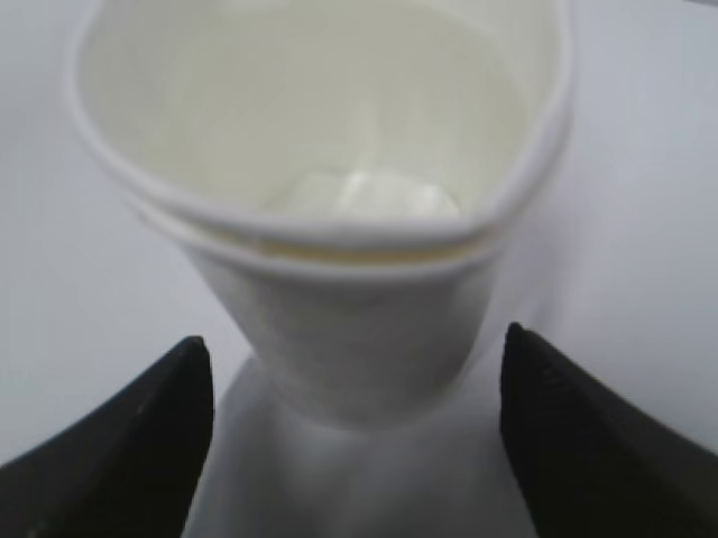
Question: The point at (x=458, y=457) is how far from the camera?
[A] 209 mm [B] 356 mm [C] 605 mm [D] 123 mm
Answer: [D] 123 mm

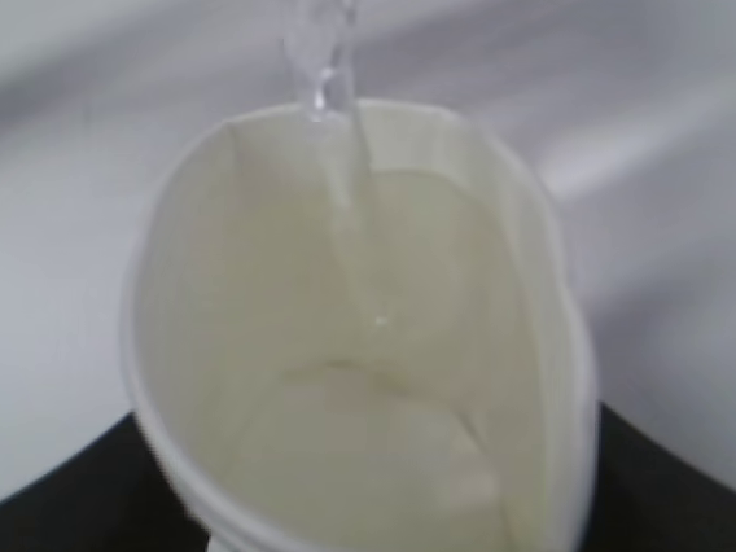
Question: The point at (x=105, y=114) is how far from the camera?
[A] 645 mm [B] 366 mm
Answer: [B] 366 mm

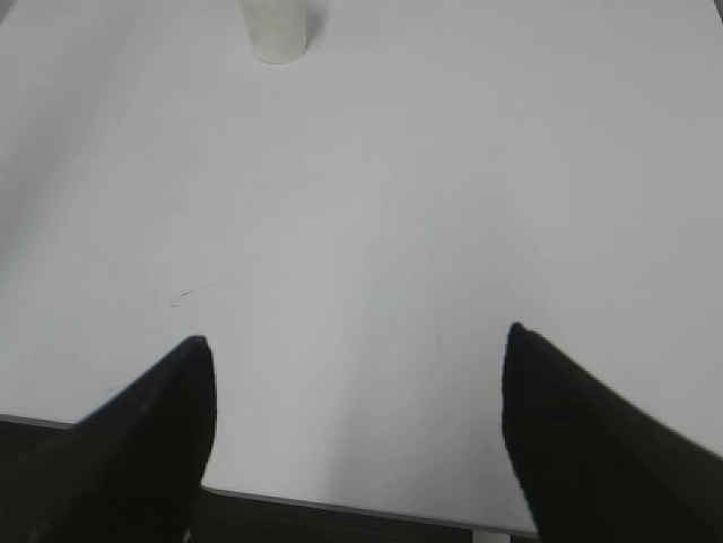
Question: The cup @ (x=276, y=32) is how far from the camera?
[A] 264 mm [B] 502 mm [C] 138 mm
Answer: [B] 502 mm

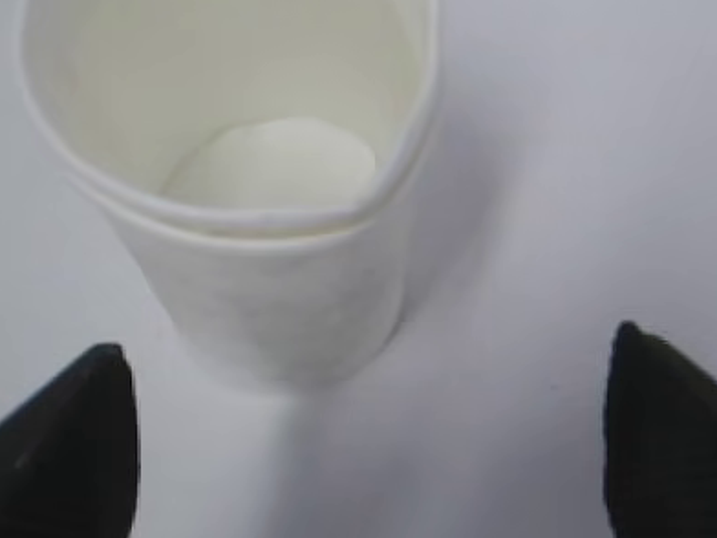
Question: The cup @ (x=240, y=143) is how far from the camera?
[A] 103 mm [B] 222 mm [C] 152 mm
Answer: [B] 222 mm

